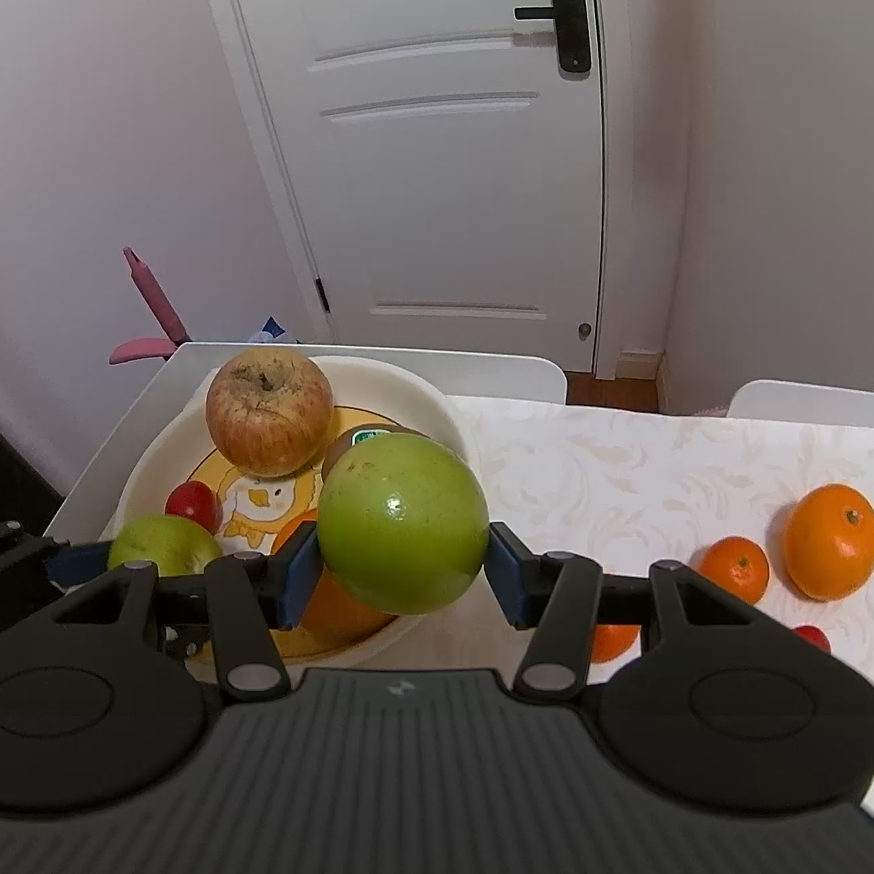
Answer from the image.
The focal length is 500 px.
To grasp the green apple at (401, 511), the gripper must open about 44 millimeters.
